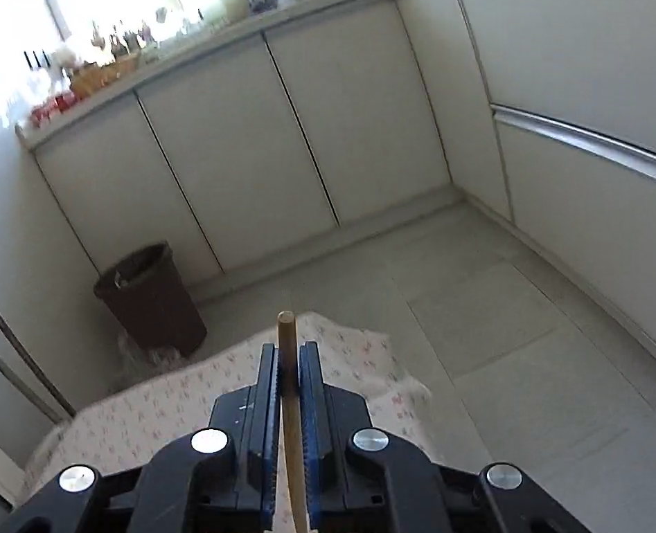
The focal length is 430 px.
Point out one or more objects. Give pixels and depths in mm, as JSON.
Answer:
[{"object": "floral cloth", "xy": [368, 350], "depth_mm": 634}]

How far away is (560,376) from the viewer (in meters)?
0.707

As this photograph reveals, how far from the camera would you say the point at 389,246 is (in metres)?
1.342

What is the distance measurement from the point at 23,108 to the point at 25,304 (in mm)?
695

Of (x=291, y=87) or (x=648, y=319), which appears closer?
(x=648, y=319)

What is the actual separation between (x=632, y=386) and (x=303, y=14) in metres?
1.188

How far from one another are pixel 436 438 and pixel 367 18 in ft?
3.562

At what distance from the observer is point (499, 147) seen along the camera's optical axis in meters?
0.927

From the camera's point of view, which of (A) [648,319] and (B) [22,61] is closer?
(A) [648,319]

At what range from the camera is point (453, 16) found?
0.813m

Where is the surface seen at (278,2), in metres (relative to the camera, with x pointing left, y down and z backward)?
(0.142, -0.847, -1.178)

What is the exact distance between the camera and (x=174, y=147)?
1157 mm

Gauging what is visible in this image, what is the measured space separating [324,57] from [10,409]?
1.200 meters

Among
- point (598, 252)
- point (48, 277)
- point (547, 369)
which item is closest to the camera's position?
point (598, 252)

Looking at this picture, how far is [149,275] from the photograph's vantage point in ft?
3.443

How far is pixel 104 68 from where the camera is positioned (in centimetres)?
110.2

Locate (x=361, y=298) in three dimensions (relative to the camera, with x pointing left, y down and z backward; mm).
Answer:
(-93, 88, -1168)

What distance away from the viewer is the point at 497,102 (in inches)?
32.83
